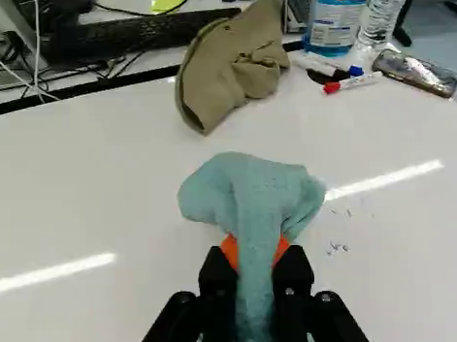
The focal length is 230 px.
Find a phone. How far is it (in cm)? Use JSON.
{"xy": [437, 79], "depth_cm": 45.1}
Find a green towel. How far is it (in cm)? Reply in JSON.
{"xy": [260, 200], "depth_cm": 13.7}
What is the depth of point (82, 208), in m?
0.330
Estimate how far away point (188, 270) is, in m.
0.288
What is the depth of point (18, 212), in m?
0.324
